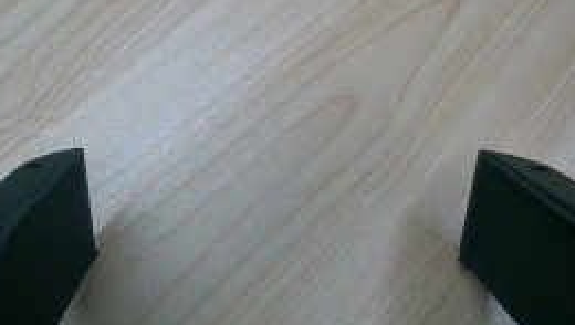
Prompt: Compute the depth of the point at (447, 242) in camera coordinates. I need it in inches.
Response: 4.2 in

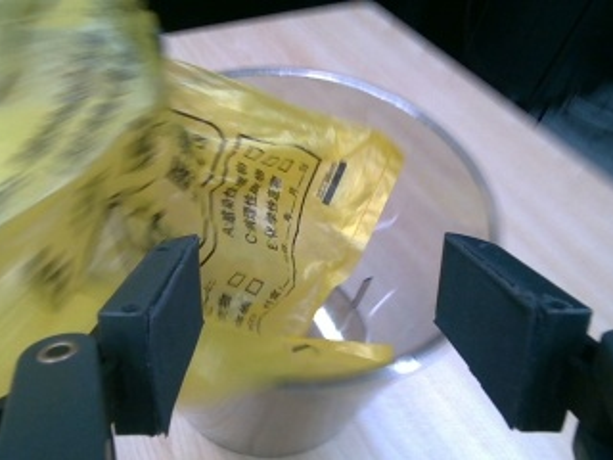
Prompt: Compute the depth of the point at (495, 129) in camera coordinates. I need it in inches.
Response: 19.1 in

